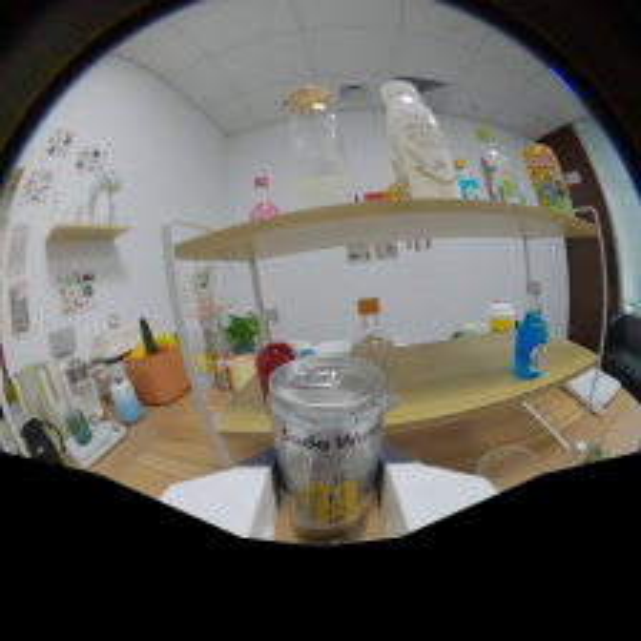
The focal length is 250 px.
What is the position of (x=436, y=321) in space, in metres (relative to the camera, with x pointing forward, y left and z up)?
(1.962, -0.979, 0.003)

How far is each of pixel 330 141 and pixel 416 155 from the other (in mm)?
71

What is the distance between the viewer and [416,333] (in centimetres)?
200.0

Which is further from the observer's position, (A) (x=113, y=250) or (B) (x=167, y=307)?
(B) (x=167, y=307)

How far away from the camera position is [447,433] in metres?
0.356

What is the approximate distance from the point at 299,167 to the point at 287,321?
1.936 m

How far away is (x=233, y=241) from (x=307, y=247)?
5.54 inches

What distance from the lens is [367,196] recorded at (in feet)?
5.881

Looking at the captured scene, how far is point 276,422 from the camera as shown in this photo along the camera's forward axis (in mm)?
93

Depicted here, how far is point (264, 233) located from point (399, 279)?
1.904 metres

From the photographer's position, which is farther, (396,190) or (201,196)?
(201,196)

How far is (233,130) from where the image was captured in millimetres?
1680

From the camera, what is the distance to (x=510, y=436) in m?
0.288

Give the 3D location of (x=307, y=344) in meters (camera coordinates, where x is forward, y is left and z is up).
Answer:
(0.653, 0.034, -0.059)

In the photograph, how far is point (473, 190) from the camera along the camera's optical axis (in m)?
0.240

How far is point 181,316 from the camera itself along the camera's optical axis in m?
0.180

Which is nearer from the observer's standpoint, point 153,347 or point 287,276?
point 153,347

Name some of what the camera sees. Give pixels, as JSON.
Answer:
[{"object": "silver soda water can", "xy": [327, 447]}, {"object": "wooden shelf", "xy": [430, 218]}]
